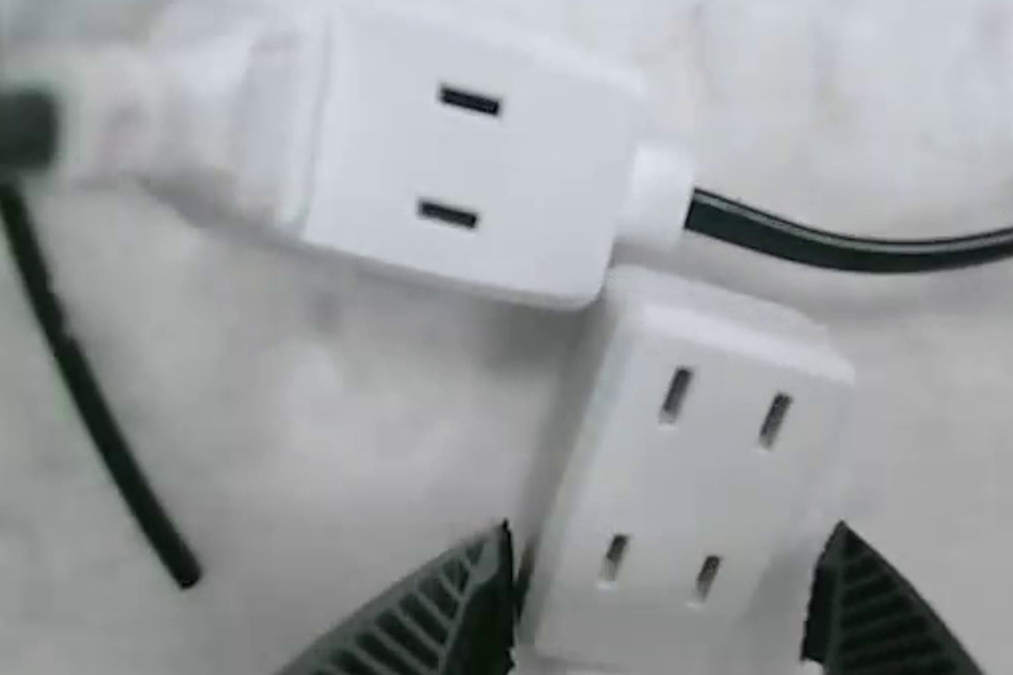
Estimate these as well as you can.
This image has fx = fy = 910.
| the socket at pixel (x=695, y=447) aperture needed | 26 millimetres |
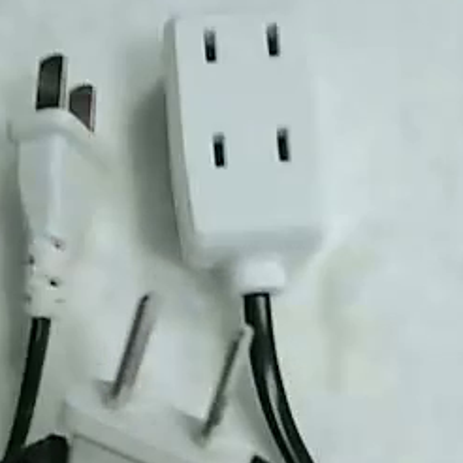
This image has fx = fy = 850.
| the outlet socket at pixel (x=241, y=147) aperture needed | 27 millimetres |
